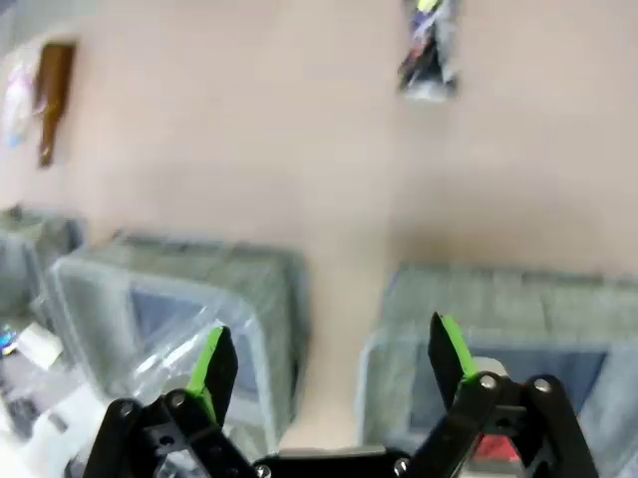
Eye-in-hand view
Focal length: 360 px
**Question:** Order the spot at (517, 105) and the spot at (384, 245) by distance to the camera: which is closest?
**Answer:** spot at (517, 105)

**Question:** From the camera's point of view, is the spot at (238, 199) or the spot at (544, 449) farther away?
**Answer:** spot at (238, 199)

**Question:** Give the depth of the spot at (250, 155) relative to the camera. (in cm)
**Answer:** 30.5

**Question:** Depth estimate for the spot at (503, 151), please. (in cm)
**Answer:** 21.3

**Question:** How far from the camera would you say the spot at (472, 183) is (cm)?
**Answer:** 22.9

